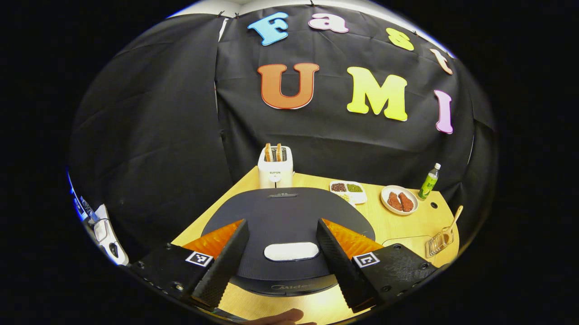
1. The spot at column 248, row 84 and the spot at column 348, row 246: which of them is farther from the lens?
The spot at column 248, row 84
2. Camera distance of the spot at column 326, row 131?
685 mm
3. Is the spot at column 372, row 192 nearer to the camera than the spot at column 360, row 238, or the other way round?
The spot at column 360, row 238
4. How far is the spot at column 186, row 123 from me, looking through this camera?
579 mm
5. At what distance from the camera does the spot at column 353, row 162 appear?
716 mm
